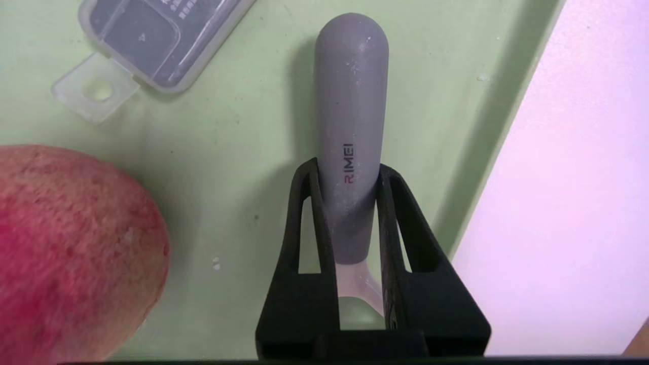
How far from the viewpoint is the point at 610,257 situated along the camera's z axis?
16.6cm

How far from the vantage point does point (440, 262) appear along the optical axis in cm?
9.4

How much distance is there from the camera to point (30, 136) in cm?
12.3

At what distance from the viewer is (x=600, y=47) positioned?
13.0cm

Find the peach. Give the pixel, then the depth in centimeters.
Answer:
(70, 253), 8.3 centimeters

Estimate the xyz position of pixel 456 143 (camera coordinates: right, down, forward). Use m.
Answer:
(0.056, -0.017, 0.137)

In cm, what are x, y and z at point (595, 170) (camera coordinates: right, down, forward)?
(12.5, -0.7, 14.8)

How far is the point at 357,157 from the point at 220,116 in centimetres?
5.5

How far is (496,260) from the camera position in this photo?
160 millimetres

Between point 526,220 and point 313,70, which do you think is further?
point 526,220

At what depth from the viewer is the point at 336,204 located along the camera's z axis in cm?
13.7

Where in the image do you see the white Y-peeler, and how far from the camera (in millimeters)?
(351, 101), 116 millimeters

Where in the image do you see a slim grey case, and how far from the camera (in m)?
[157, 35], 0.107 m

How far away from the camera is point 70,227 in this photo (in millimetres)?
84

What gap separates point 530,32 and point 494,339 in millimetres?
154

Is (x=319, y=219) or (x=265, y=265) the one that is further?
(x=265, y=265)

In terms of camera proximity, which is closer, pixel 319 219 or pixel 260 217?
pixel 319 219

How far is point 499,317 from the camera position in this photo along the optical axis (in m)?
0.173

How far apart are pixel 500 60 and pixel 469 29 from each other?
0.060 feet

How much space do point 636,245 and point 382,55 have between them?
0.543 feet
